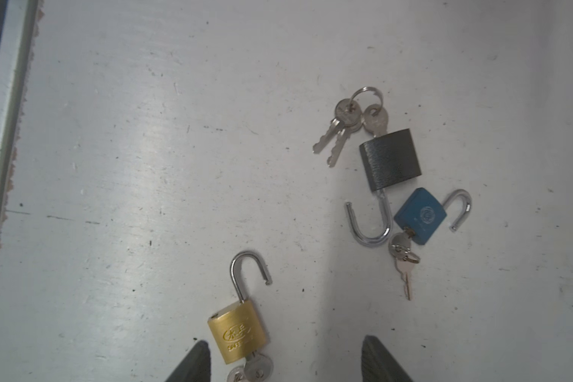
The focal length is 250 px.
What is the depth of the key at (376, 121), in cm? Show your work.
True span: about 1.9 cm
Endpoints: (370, 105), (381, 135)
Span in pixels = sqrt((381 - 370)^2 + (135 - 105)^2) = 32 px
Depth = focal length * true span / span in pixels = 250 * 1.9 / 32 = 14.8 cm
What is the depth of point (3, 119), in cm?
12.8
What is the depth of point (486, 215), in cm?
17.4
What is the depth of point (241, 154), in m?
0.147
